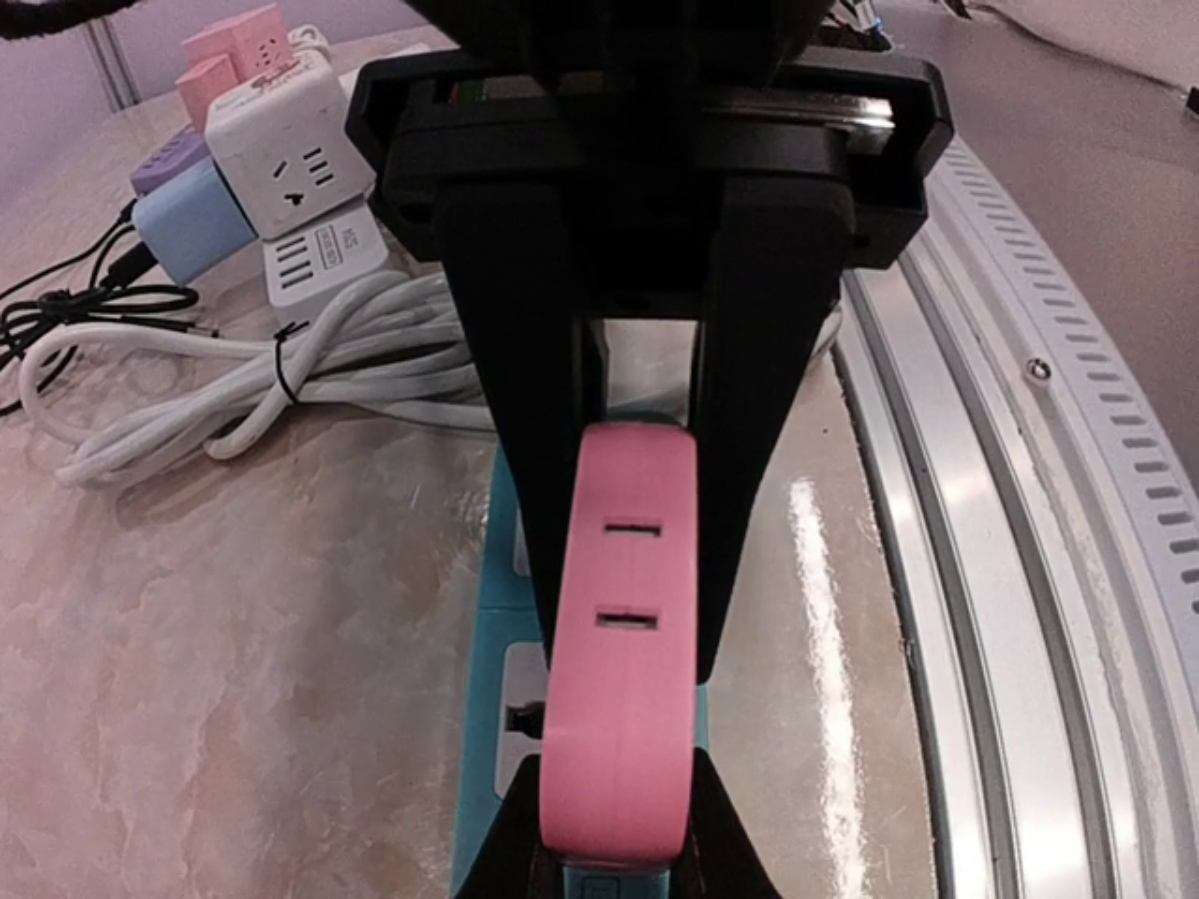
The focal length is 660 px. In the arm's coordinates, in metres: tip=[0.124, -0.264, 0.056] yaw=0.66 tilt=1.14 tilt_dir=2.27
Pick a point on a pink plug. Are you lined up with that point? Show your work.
Pink plug: pixel (619, 744)
Where the gripper would land, going straight down: (609, 778)
Gap right in the image ≈ 0.004 m
Gap up in the image ≈ -0.003 m
Image right, in the arm's axes = (cos(yaw), sin(yaw)) = (cos(0.66), sin(0.66)) = (0.790, 0.613)
Image up, in the arm's axes = (-sin(yaw), cos(yaw)) = (-0.613, 0.790)
Move = gap right × image right + gap up × image up = 0.004 × (0.790, 0.613) + (-0.003) × (-0.613, 0.790) = (0.005, 0.000) m
Target = tip + move = (0.124, -0.264) + (0.005, 0.000) = (0.129, -0.264) m
Length of the move = √(0.005² + 0.000²) = 0.005 m
Lined up (within 0.02 m)? 0.005 < 0.02, so yes
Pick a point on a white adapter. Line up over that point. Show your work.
White adapter: pixel (289, 163)
Where the gripper would land, going straight down: (609, 778)
Gap right in the image ≈ -0.117 m
Gap up in the image ≈ 0.203 m
Image right, in the arm's axes = (cos(yaw), sin(yaw)) = (cos(0.66), sin(0.66)) = (0.790, 0.613)
Image up, in the arm's axes = (-sin(yaw), cos(yaw)) = (-0.613, 0.790)
Move = gap right × image right + gap up × image up = -0.117 × (0.790, 0.613) + 0.203 × (-0.613, 0.790) = (-0.217, 0.089) m
Target = tip + move = (0.124, -0.264) + (-0.217, 0.089) = (-0.093, -0.175) m
Length of the move = √((-0.217)² + 0.089²) = 0.235 m
Lined up to begin with (within 0.02 m)? 0.235 ≥ 0.02, so no
